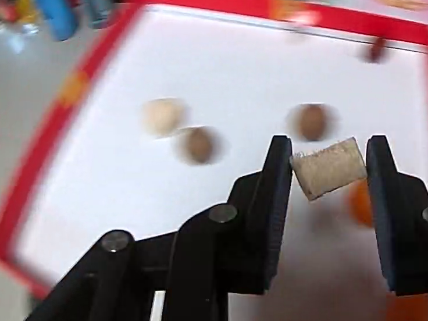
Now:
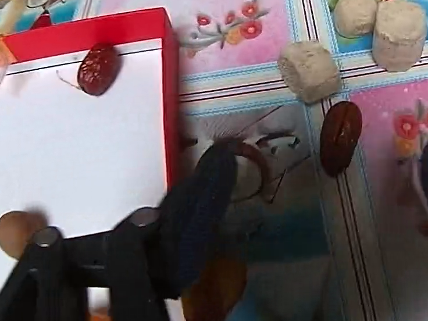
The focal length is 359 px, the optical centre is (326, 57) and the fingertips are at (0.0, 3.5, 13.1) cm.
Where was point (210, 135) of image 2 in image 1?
out of view
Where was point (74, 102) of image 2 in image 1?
[355, 62]
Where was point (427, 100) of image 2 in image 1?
out of view
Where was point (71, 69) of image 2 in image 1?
[346, 43]
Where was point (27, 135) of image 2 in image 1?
[312, 70]
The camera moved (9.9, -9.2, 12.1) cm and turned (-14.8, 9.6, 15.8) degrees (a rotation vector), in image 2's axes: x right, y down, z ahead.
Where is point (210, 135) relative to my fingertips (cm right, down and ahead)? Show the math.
In image 1: out of view, so can't triangulate
Depth by eye: about 15.6 cm
Right of the camera: about -5.3 cm
Down from the camera: about 3.6 cm
From the fingertips = (right, down, depth) - fingertips = (-5.3, 3.6, 15.6) - (0.0, 3.5, 13.1) = (-5.3, 0.1, 2.5) cm
Between the fingers? no
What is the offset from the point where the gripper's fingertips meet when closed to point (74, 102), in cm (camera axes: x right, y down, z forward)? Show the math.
In image 1: (355, 62)
Lens distortion: too large to triangulate
Depth by eye: about 15.4 cm
Right of the camera: about -13.3 cm
Down from the camera: about 2.4 cm
From the fingertips = (right, down, depth) - fingertips = (-13.3, 2.4, 15.4) - (0.0, 3.5, 13.1) = (-13.3, -1.1, 2.3) cm
Between the fingers? no
